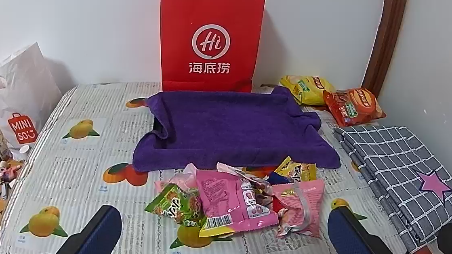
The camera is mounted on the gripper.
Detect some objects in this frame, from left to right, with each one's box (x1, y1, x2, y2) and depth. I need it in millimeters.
1. purple towel: [132, 86, 340, 171]; 520 mm
2. green candy bag: [145, 183, 202, 227]; 323 mm
3. pink snack bag: [155, 163, 198, 194]; 388 mm
4. pink snack bag: [196, 170, 278, 237]; 317 mm
5. pink snack bag: [272, 179, 324, 237]; 313 mm
6. yellow snack packet: [275, 156, 317, 182]; 389 mm
7. yellow chip bag: [280, 76, 334, 106]; 630 mm
8. orange chip bag: [324, 88, 386, 128]; 600 mm

